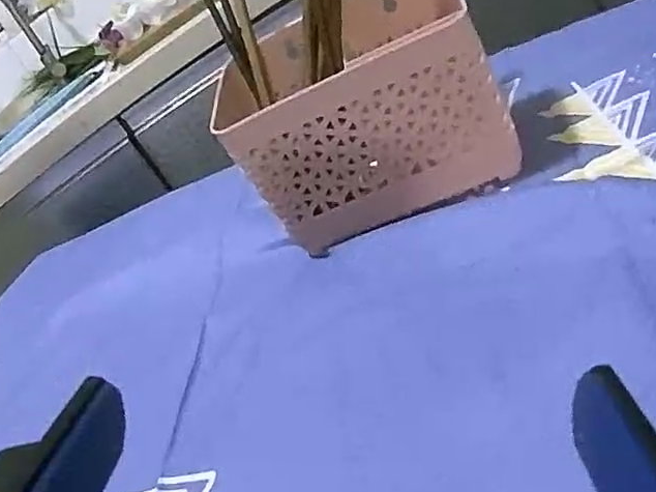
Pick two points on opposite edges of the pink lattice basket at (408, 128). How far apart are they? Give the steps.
Actual size: about 15.7 cm
Edge pixels: (234, 162), (486, 60)
Apparent size = sqrt((486 - 234)^2 + (162 - 60)^2) = 272 px
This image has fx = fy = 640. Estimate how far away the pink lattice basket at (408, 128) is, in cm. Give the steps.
Distance from the camera = focal length * actual size / apparent size = 640 * 15.7 / 272 = 36.9 cm
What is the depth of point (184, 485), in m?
0.308
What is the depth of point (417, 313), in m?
0.325
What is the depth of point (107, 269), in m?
0.577
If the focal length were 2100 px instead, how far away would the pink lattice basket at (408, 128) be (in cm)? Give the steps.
Distance from the camera = focal length * actual size / apparent size = 2100 * 15.7 / 272 = 121.2 cm
